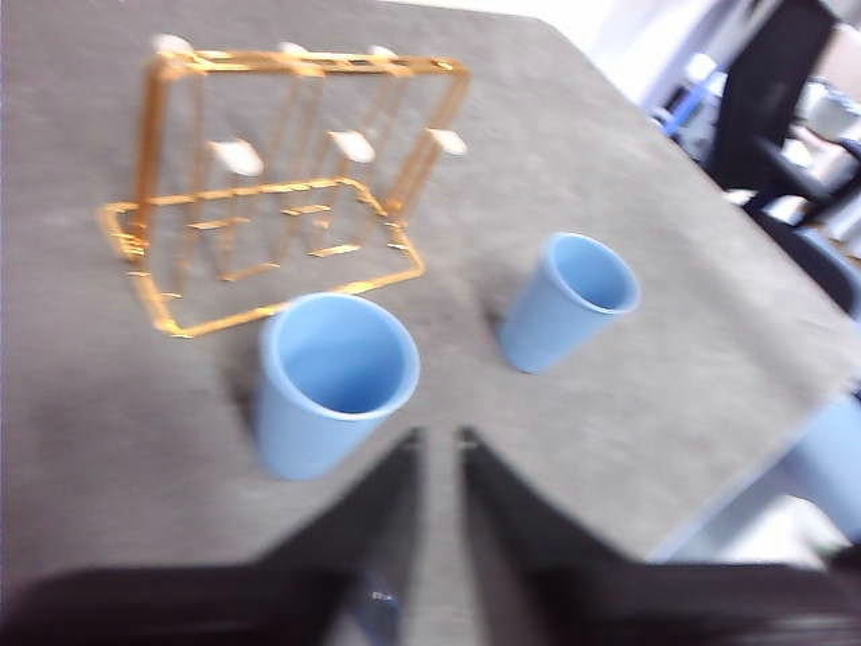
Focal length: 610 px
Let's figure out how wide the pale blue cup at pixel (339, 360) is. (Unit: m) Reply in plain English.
Best guess: 0.109 m.
